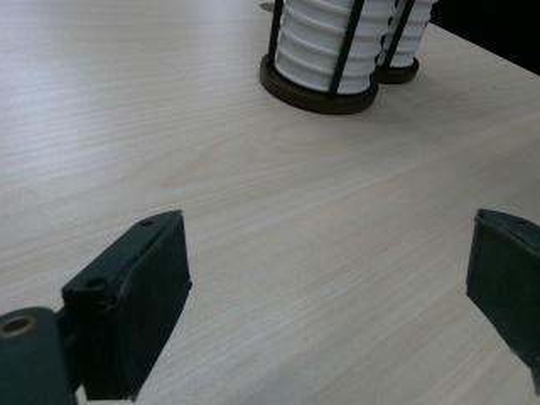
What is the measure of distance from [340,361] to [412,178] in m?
0.150

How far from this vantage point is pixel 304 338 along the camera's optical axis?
0.500 feet

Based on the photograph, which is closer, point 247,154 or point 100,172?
point 100,172

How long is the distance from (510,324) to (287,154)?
18.4 centimetres

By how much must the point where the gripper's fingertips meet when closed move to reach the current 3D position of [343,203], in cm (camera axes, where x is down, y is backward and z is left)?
(-0.7, -10.7, -2.6)

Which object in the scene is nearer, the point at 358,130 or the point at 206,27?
the point at 358,130

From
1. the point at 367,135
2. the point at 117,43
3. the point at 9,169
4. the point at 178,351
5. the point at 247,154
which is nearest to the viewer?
the point at 178,351

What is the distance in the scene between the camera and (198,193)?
0.208 metres

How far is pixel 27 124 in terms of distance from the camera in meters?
0.232

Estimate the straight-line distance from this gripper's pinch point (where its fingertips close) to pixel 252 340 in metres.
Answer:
0.066

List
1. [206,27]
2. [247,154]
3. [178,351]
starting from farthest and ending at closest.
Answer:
[206,27], [247,154], [178,351]

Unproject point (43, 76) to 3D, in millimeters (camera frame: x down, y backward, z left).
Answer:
(-90, -274, 161)

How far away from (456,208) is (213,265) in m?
0.162

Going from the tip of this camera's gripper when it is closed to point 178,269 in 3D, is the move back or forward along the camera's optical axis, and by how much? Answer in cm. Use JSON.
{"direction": "back", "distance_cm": 2.1}

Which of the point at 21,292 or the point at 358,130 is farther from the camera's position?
the point at 358,130

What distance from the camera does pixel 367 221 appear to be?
0.689 feet

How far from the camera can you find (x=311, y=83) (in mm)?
290

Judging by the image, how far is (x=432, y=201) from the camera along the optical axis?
23.4cm

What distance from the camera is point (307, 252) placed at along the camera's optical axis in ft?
0.613

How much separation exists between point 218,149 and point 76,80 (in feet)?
0.413

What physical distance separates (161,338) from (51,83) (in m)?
0.254

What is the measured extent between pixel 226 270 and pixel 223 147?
0.323 feet

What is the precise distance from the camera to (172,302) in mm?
89

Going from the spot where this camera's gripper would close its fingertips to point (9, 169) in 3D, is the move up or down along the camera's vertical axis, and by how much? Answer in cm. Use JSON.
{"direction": "up", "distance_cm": 2.5}

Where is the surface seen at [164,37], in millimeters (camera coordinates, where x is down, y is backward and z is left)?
(-158, -360, 100)

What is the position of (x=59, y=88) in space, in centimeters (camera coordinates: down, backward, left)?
(-7.9, -26.6, 14.5)

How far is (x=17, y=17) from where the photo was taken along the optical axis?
34.0 cm
